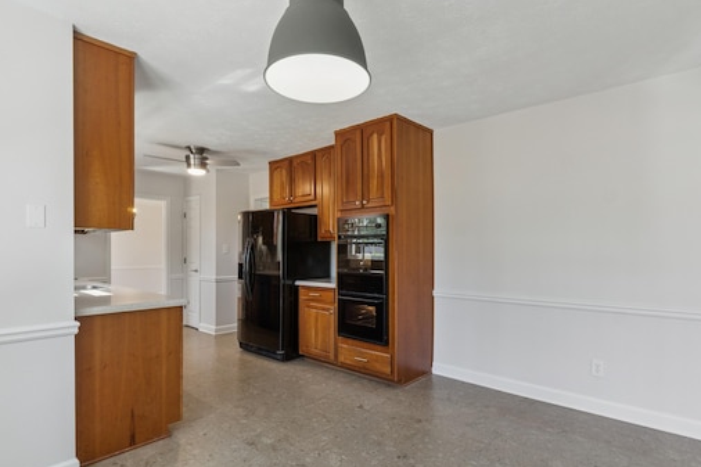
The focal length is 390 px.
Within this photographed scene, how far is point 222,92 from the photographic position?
3050 millimetres

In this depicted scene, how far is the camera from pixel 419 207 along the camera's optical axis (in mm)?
3722

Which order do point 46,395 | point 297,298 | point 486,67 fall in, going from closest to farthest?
point 46,395
point 486,67
point 297,298

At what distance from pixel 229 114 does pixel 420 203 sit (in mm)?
1931

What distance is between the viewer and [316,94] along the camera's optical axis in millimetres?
1664

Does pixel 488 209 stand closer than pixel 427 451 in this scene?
No

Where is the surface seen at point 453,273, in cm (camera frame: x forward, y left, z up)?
(372, -101, -40)

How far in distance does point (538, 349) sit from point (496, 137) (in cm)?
188

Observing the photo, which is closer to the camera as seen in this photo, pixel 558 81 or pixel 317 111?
pixel 558 81

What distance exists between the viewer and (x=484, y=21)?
2.07 meters

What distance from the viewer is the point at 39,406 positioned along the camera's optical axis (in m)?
1.97

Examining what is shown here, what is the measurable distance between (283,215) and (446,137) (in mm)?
1934

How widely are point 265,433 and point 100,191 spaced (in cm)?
182

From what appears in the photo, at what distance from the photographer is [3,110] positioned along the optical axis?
195 centimetres

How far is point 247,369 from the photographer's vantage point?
3985mm

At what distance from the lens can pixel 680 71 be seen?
2572 mm

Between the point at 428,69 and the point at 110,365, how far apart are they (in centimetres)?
270

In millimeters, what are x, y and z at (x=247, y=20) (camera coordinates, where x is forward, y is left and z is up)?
(2109, 542, 1124)

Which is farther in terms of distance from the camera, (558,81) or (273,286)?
(273,286)

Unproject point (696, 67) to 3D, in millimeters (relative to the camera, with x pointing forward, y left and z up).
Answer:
(2514, -2299, 1101)

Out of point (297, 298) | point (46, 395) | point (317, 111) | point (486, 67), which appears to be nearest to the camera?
point (46, 395)

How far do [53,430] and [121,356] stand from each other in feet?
1.48

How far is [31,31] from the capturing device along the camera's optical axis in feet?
6.67
